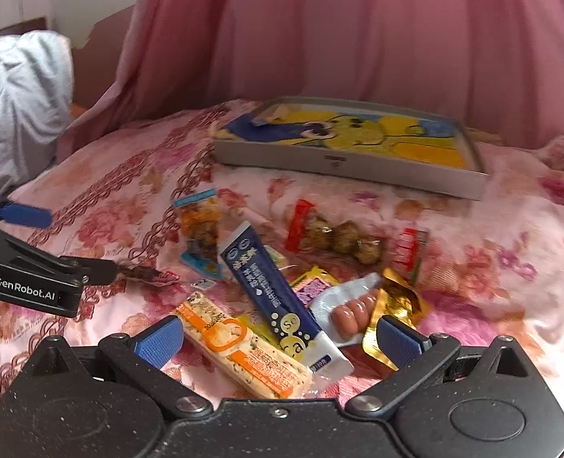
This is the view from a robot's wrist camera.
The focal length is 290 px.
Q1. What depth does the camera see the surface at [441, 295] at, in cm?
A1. 28.0

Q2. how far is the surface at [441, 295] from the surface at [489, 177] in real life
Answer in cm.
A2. 19.7

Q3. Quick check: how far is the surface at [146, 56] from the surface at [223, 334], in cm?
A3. 61.0

